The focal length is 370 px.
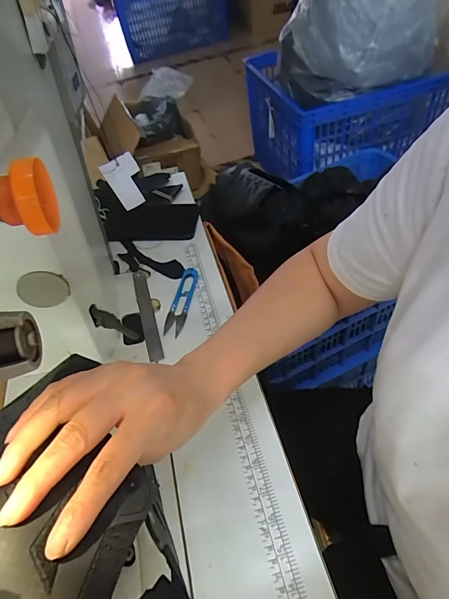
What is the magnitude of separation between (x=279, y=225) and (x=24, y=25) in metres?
0.449

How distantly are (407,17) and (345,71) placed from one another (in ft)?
0.730

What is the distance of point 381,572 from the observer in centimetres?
45.4

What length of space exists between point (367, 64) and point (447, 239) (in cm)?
131.4

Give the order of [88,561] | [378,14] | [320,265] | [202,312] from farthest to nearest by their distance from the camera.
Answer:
[378,14]
[202,312]
[320,265]
[88,561]

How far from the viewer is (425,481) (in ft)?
0.855

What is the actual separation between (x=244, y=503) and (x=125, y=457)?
19.2 centimetres

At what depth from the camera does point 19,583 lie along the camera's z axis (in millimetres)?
177

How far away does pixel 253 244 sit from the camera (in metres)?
0.643

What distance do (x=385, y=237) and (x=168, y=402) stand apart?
0.216 meters

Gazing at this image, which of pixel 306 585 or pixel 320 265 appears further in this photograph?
pixel 320 265

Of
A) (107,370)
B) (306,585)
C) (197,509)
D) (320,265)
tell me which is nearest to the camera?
(107,370)

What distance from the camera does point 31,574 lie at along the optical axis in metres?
0.180

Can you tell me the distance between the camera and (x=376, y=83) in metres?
1.350

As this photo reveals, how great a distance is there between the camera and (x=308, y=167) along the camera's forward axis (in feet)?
5.215

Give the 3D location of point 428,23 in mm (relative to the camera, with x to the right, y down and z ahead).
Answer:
(656, -888, 1204)

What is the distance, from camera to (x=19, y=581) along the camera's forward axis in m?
0.177

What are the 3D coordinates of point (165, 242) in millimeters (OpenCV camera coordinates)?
(-96, -93, 613)

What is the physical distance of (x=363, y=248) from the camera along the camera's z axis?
1.087 ft

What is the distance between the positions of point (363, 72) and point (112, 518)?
1.526 m

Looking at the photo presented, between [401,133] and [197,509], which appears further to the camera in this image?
[401,133]

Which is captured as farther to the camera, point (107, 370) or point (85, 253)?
point (85, 253)

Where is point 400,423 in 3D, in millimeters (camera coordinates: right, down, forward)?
(132, 93, 280)
